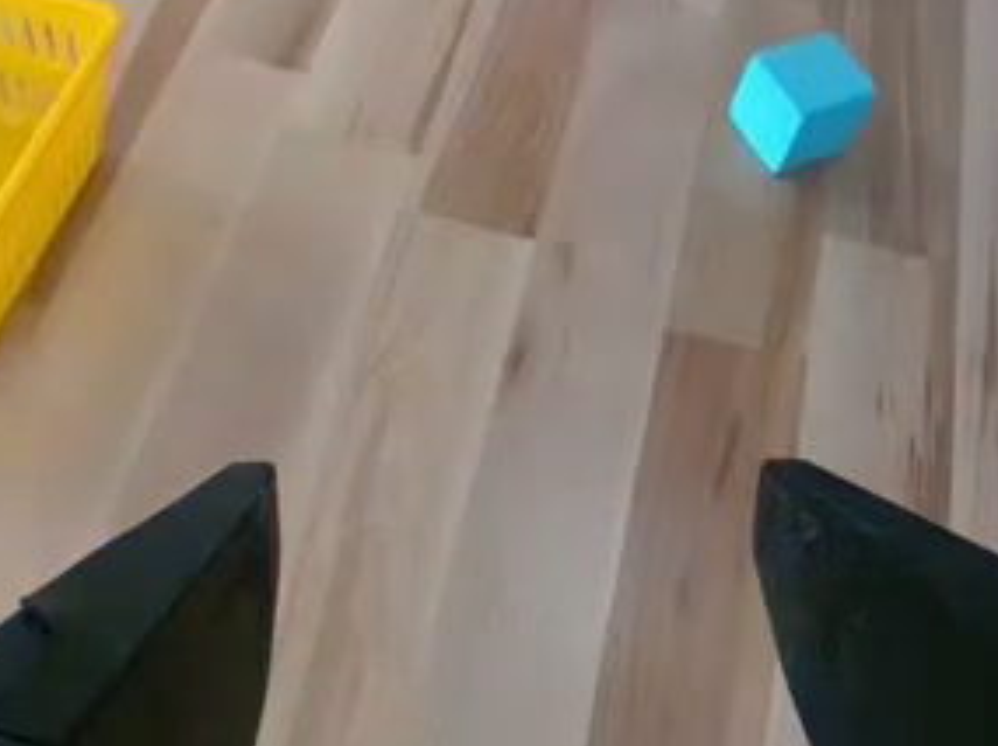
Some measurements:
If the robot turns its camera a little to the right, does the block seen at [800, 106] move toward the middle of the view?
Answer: yes
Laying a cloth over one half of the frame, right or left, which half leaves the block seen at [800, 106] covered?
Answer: right
